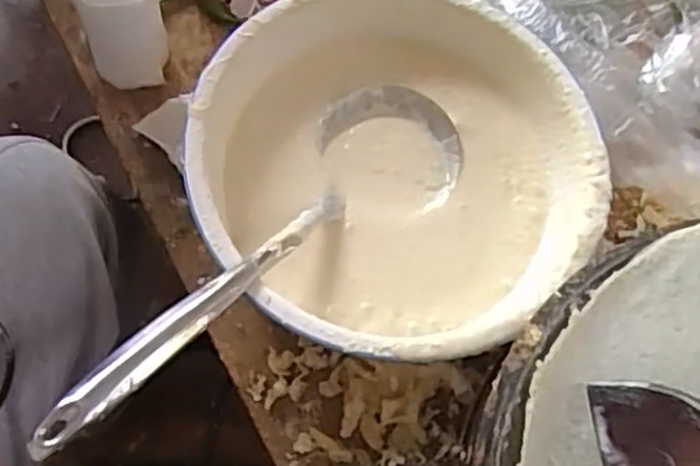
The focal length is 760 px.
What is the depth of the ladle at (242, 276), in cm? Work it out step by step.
Opposite edges: (30, 439), (462, 159)
True span ≈ 33.6 cm
Span in the image = √((462 - 30)² + (439 - 159)²) = 515 px
Distance from the camera = focal length × true span / span in the image = 760 × 33.6 / 515 = 49.6 cm
